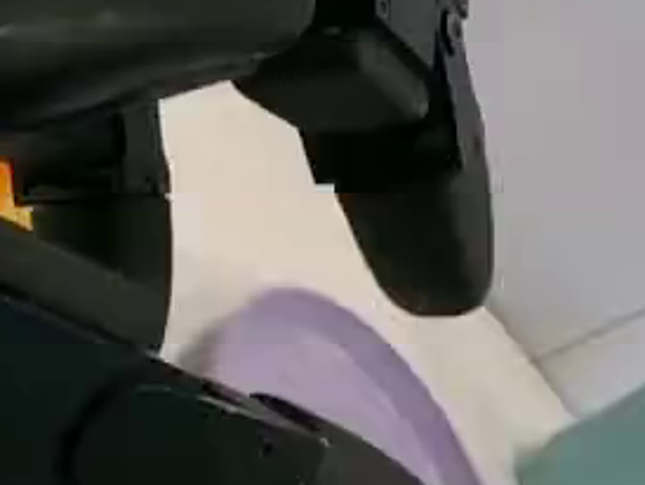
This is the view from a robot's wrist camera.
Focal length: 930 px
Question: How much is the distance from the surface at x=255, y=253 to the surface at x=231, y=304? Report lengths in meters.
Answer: Around 0.045 meters.

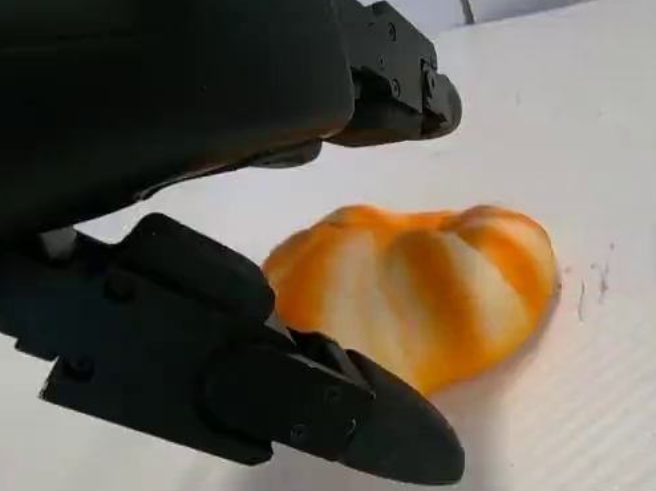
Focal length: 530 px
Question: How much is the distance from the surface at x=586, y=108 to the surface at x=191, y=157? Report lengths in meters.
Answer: Around 0.274 meters.

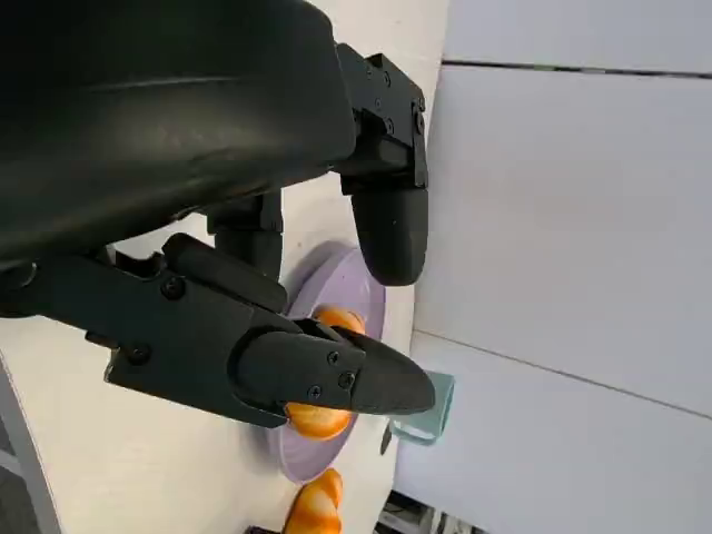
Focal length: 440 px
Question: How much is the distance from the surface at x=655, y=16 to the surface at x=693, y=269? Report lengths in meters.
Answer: Around 0.273 meters.

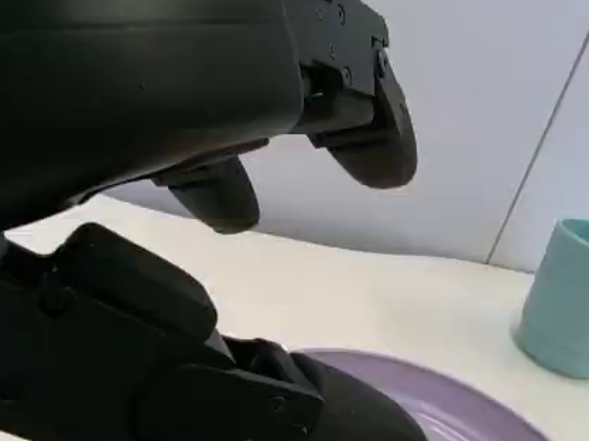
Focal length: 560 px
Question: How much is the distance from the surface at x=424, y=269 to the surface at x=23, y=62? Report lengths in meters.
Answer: Around 0.458 meters.

